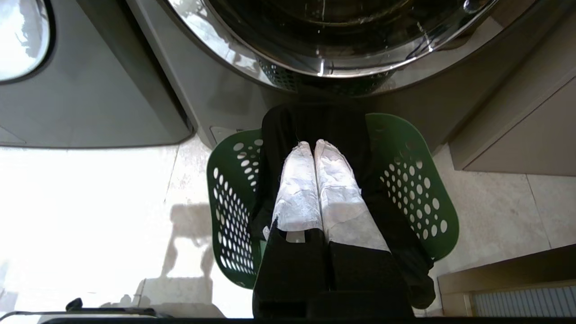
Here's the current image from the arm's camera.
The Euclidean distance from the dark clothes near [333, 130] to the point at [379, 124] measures 10.4 centimetres.
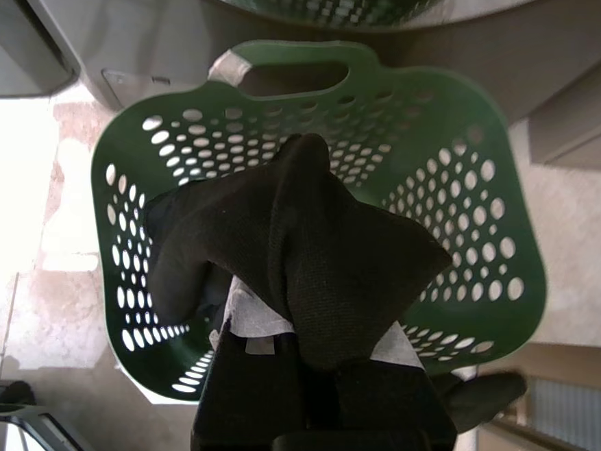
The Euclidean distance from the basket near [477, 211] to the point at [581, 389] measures 21.6 centimetres.
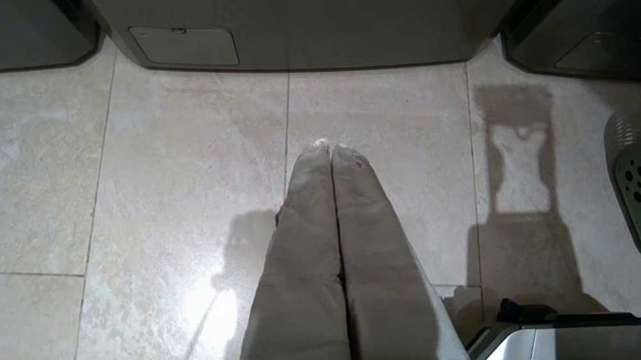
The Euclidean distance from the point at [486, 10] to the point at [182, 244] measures 60.1 centimetres.
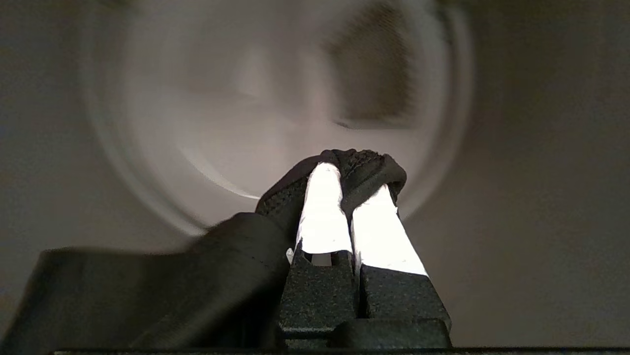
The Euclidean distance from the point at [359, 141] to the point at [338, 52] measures 14.2 centimetres.
